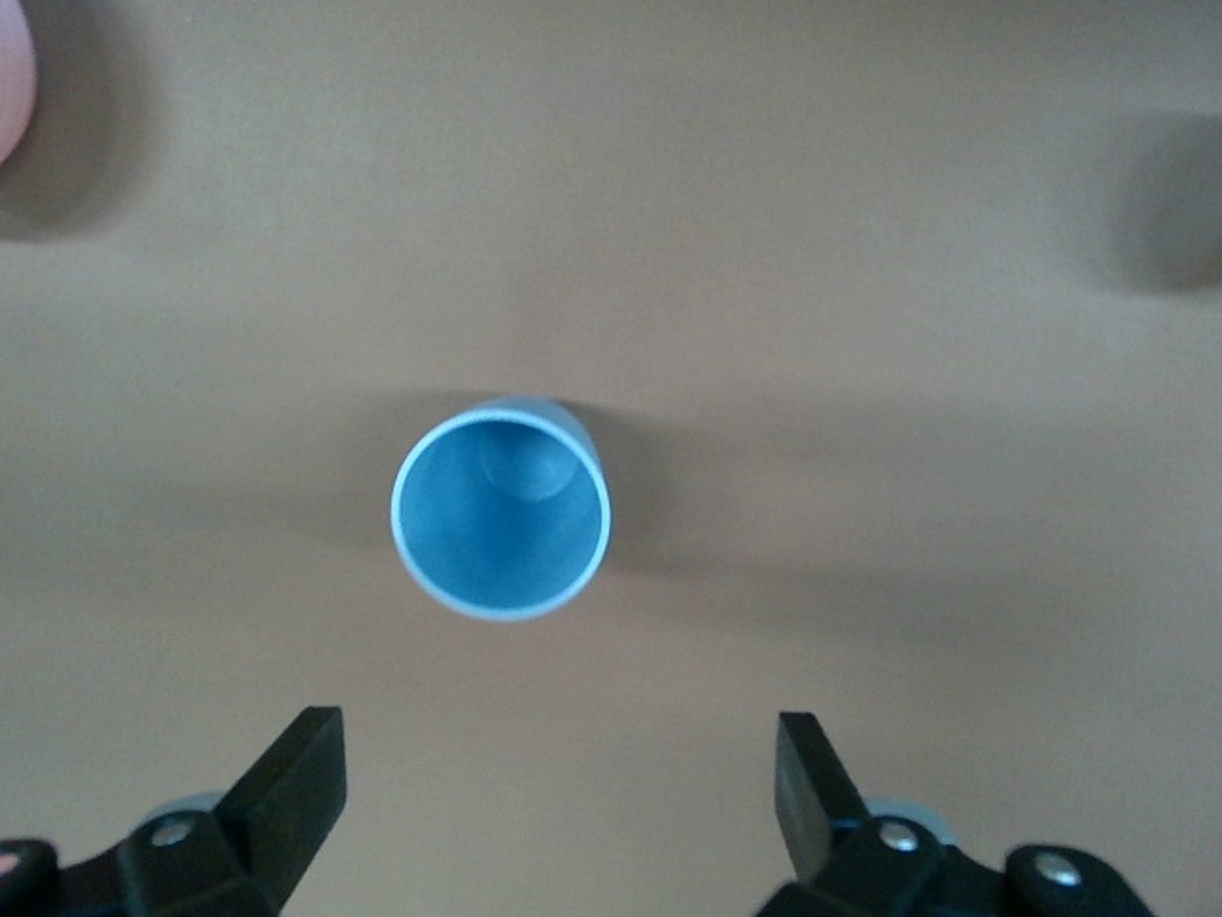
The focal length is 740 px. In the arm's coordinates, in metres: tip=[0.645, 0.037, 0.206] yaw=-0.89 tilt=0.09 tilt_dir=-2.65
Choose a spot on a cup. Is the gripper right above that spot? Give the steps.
Cup: at (499, 497)
Spot straight below the gripper: (589, 558)
Error right in the picture ≈ -0.048 m
Error up in the picture ≈ 0.000 m
Picture right, in the arm's axes = (cos(yaw), sin(yaw)) = (cos(-0.89), sin(-0.89)) = (0.629, -0.777)
Picture up, in the arm's axes = (-sin(yaw), cos(yaw)) = (0.777, 0.629)
Move = error right · picture right + error up · picture up = -0.048 · (0.629, -0.777) + 0.000 · (0.777, 0.629) = (-0.030, 0.037) m
Target = tip + move = (0.645, 0.037) + (-0.030, 0.037) = (0.615, 0.074) m
Length of the move = √((-0.030)² + 0.037²) = 0.048 m
Lined up (within 0.02 m)? 0.048 ≥ 0.02, so no
